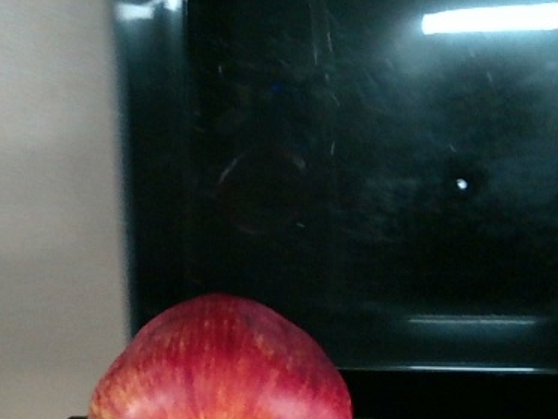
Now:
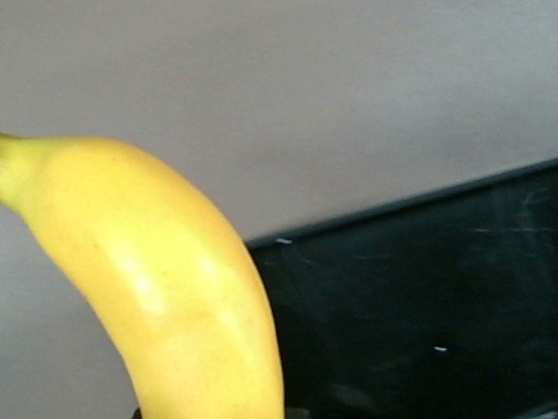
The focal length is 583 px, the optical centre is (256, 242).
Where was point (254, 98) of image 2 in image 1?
out of view
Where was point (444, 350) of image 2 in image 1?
[465, 186]
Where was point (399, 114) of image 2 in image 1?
out of view
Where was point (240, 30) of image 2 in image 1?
out of view
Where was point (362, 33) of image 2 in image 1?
out of view
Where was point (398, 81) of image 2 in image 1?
out of view
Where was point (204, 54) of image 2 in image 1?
out of view
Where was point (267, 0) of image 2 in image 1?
out of view
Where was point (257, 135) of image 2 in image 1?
out of view
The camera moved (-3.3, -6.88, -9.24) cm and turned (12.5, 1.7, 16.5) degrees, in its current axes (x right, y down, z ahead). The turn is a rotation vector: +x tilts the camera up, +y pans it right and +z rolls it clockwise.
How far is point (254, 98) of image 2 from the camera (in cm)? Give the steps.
In image 1: out of view, so can't triangulate
Depth ≈ 40.0 cm
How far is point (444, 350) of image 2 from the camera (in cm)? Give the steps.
In image 1: (465, 186)
Lens distortion: small
Without the rotation = (465, 186) rotated by (-12.5, -1.7, -16.5) degrees = (438, 258)
Shift in y = 258 - 350 = -92 px
Pixels from centre = 258 - 242 = 16 px
Depth = (focal length · move down - pixels from centre · move ahead) / shift = (583 · (-6.88) - 16 · (-9.24)) / (-92) = (-4011.04 - (-147.84)) / (-92) = -3863.2 / (-92) = 42.0 cm
